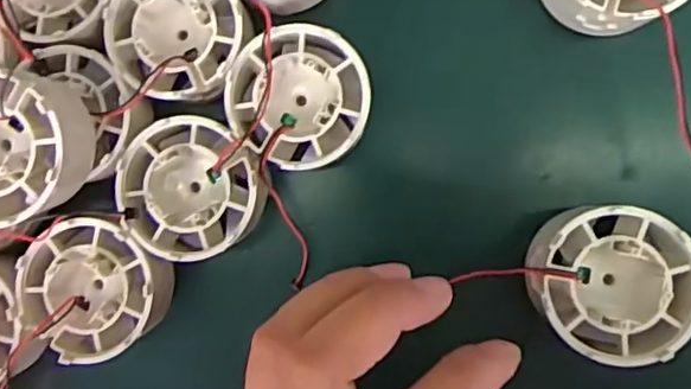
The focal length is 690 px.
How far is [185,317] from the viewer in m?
0.291

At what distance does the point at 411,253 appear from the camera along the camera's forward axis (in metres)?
0.305

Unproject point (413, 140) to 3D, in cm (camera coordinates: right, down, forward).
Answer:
(2.9, -2.4, 30.4)

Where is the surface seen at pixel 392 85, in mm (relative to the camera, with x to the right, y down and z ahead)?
(20, -48, 303)

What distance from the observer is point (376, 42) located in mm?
299

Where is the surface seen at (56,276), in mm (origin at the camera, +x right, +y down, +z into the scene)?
(-110, 31, 259)

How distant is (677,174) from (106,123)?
23.2 cm

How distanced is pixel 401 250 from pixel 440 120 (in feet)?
0.196

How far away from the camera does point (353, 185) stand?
0.302 m

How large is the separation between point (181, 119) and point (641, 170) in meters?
0.192

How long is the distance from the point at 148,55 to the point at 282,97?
0.053 meters

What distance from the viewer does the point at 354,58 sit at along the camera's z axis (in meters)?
0.246

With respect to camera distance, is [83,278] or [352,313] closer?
[352,313]

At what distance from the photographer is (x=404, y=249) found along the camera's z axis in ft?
1.002

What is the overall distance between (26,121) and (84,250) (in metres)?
0.059

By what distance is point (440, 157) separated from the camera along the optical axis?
306mm

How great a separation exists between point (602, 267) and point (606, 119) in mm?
79

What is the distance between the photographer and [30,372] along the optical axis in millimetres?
292

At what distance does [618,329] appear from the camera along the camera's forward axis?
0.243 meters

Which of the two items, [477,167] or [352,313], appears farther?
[477,167]

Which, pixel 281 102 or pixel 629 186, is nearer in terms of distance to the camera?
pixel 281 102

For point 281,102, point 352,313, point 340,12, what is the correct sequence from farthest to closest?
point 340,12 > point 281,102 > point 352,313

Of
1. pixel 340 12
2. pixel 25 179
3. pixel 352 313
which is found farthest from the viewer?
pixel 340 12
